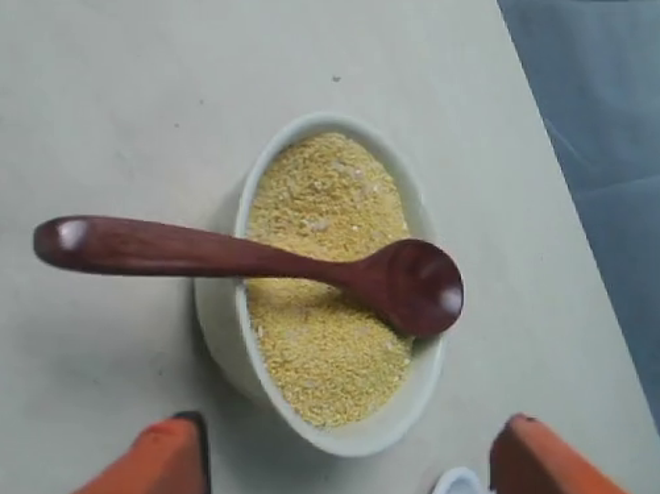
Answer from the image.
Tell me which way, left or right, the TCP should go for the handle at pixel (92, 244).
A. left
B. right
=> A
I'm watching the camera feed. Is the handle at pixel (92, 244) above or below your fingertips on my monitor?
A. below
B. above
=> B
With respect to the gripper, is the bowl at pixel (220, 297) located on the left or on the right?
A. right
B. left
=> B
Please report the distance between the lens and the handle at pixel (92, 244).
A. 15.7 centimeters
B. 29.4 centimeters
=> A
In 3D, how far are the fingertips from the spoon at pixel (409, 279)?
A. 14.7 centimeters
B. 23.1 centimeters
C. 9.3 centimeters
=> A
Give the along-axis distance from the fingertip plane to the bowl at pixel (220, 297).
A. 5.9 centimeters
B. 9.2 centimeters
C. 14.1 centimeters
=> B
